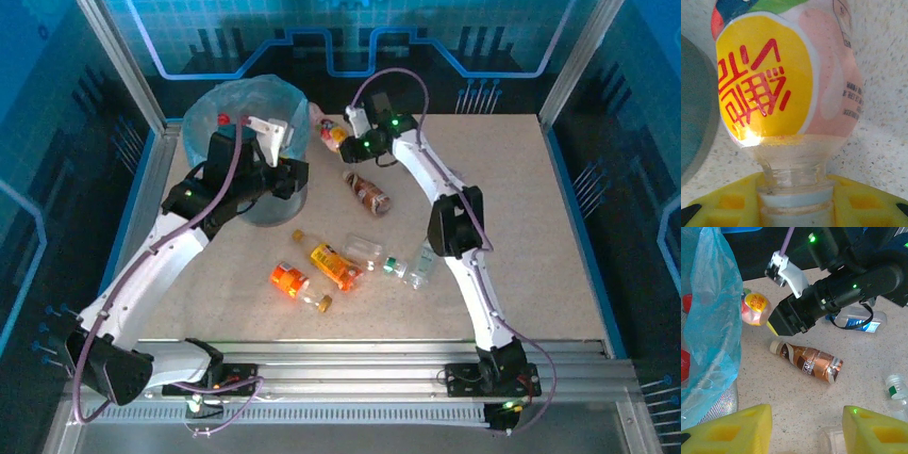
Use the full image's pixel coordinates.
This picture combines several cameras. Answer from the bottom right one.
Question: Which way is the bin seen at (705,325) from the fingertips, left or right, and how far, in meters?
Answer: 0.07 m left

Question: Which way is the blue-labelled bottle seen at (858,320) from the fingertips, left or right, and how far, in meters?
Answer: 0.13 m right

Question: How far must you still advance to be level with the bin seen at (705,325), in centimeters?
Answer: about 6 cm

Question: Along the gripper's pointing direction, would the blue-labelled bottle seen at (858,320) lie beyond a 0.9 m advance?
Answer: no

